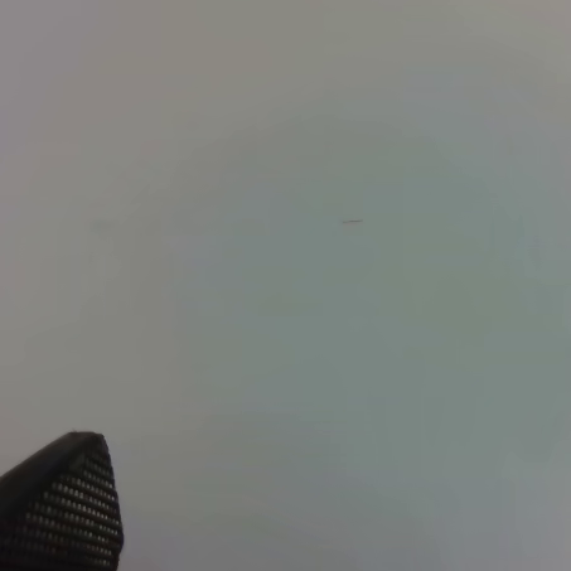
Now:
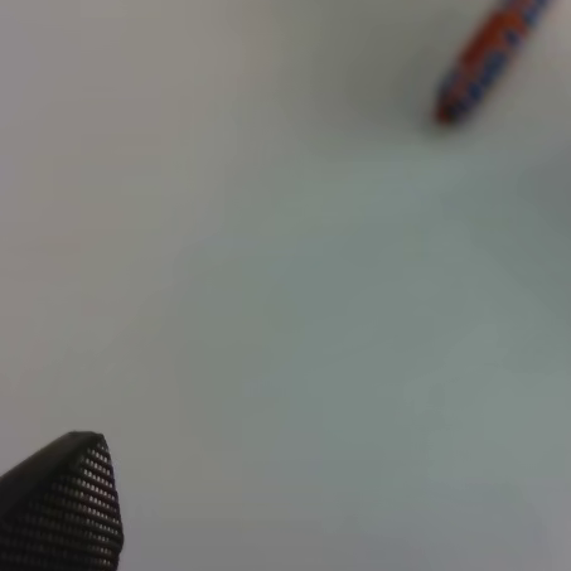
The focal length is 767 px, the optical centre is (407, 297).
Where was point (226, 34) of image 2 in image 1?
[520, 73]
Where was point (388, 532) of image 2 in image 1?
[544, 570]
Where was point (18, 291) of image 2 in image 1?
[277, 234]
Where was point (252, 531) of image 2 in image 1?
[413, 515]
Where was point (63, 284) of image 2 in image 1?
[316, 239]
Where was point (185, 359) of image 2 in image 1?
[399, 338]
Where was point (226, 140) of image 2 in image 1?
[493, 161]
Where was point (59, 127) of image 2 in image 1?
[354, 111]
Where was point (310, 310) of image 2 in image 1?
[526, 334]
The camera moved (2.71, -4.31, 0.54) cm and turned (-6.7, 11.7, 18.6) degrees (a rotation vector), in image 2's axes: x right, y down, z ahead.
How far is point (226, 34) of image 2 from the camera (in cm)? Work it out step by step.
Same point in image 1: (520, 73)
Lens distortion: small
With the camera's turn undone = (520, 73) rotated by (6.7, -11.7, -18.6) degrees = (271, -27)
Disparity in y = -27 - 34 = -61 px
Pixels from centre = -27 - 297 = -324 px
Depth = (focal length * move down - pixels from centre * move ahead) / disparity = (767 * (-4.31) - (-324) * 0.54) / (-61) = (-3305.77 - (-174.96)) / (-61) = -3130.81 / (-61) = 51.3 cm
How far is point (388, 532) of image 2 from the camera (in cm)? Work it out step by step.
Same point in image 1: (544, 570)
Lens distortion: small
With the camera's turn undone = (544, 570) rotated by (6.7, -11.7, -18.6) degrees = (448, 439)
Disparity in y = 439 - 532 = -93 px
Pixels from centre = 439 - 297 = 142 px
Depth = (focal length * move down - pixels from centre * move ahead) / disparity = (767 * (-4.31) - 142 * 0.54) / (-93) = (-3305.77 - 76.68) / (-93) = -3382.45 / (-93) = 36.4 cm
